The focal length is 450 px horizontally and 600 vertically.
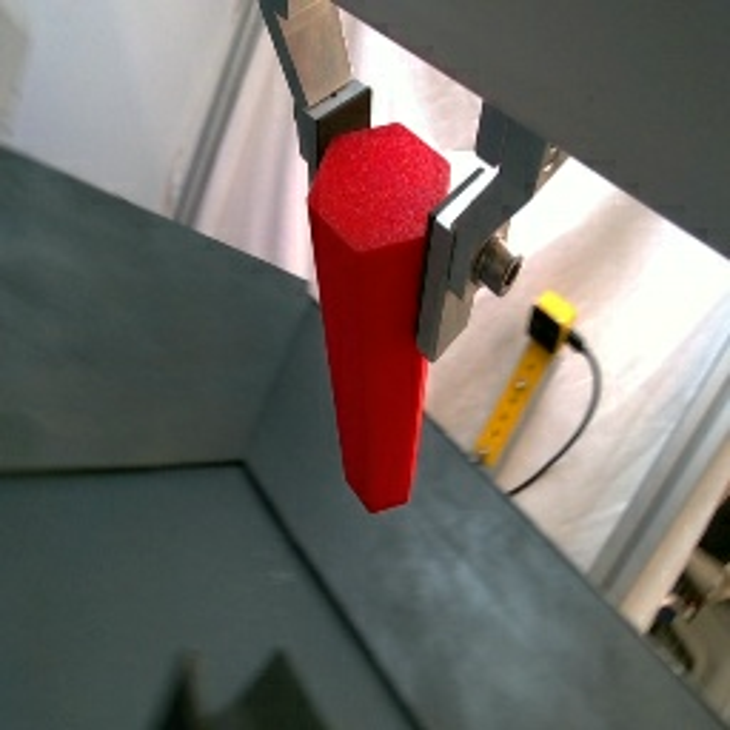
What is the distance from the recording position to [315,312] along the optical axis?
67.1 cm

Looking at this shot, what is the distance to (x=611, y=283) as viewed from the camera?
0.556 m

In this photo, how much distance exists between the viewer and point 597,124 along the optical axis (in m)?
0.067

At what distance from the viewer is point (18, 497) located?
347 millimetres

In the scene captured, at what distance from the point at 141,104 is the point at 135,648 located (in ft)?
2.755

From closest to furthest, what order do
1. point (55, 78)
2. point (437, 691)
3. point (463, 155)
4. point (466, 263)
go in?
1. point (466, 263)
2. point (437, 691)
3. point (463, 155)
4. point (55, 78)

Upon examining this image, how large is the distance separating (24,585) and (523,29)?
0.376 m

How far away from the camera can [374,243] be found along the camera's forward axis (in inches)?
4.47

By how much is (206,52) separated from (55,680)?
37.05 inches

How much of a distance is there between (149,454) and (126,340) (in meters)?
0.089

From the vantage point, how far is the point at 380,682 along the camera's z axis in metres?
0.422

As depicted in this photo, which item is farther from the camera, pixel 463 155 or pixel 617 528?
pixel 463 155

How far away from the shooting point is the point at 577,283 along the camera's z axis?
0.576m

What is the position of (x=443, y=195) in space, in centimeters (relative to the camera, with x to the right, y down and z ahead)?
(2.4, -3.5, 12.1)

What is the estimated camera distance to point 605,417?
54.6cm

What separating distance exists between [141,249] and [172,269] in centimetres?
3.7

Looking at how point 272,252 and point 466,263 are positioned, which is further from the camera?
point 272,252

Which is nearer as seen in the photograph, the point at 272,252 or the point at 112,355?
the point at 112,355

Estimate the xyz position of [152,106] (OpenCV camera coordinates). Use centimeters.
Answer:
(-41.6, -40.0, 90.4)

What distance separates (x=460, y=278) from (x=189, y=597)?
0.347 m

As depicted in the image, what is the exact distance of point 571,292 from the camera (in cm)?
57.8

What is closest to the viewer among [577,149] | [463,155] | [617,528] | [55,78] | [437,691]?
[577,149]

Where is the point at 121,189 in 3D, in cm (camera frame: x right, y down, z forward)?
(-48.9, -27.8, 92.1)
